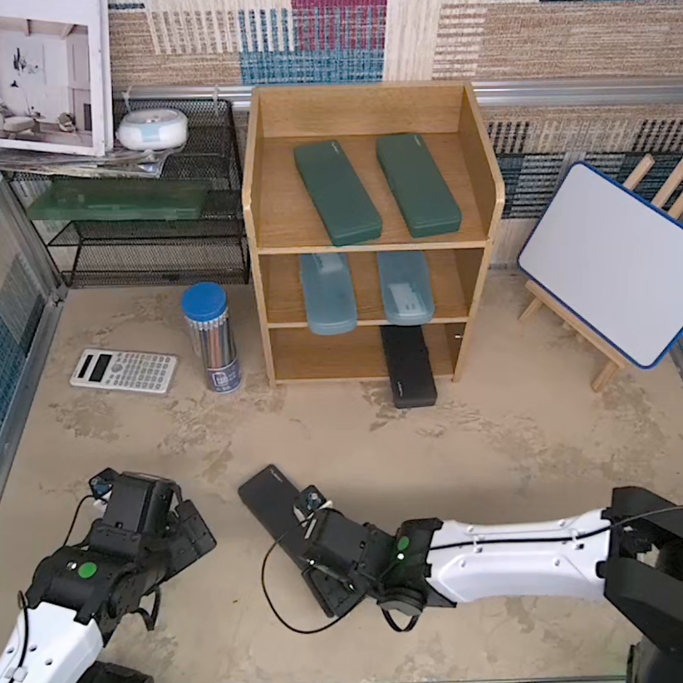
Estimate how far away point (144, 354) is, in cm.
110.4
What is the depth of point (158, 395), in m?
1.060
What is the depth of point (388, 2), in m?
0.870
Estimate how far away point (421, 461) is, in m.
0.992
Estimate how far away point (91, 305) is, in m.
1.211
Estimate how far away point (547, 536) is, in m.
0.528
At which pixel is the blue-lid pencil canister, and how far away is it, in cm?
(205, 306), 93.3 cm
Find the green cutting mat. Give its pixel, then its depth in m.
(76, 199), 1.002 m
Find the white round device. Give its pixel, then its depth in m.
(144, 129), 0.888 m
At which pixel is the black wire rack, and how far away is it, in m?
(121, 252), 1.211 m
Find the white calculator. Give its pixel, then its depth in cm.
(93, 369), 108.4 cm
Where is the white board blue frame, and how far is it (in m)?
(652, 277), 0.892 m
